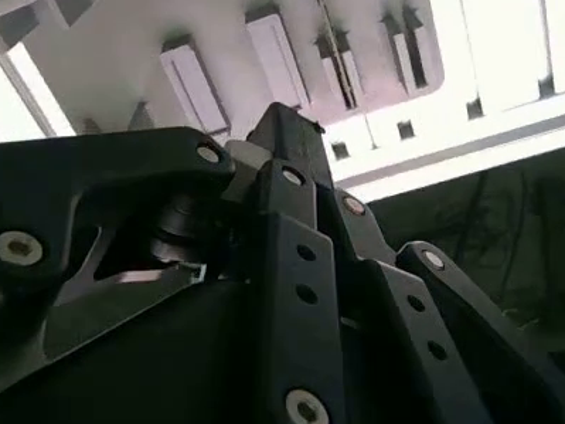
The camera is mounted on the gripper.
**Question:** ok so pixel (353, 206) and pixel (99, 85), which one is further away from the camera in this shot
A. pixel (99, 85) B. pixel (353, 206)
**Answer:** A

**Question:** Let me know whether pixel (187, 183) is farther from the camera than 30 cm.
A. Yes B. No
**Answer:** B

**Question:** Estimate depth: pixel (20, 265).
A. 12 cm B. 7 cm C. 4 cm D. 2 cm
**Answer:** B

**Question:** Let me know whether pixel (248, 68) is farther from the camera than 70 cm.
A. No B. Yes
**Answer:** A

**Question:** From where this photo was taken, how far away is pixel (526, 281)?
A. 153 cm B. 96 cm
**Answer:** A

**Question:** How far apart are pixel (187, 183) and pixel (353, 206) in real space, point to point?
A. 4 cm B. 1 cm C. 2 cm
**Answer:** A

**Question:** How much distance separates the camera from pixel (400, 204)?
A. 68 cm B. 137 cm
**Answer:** B

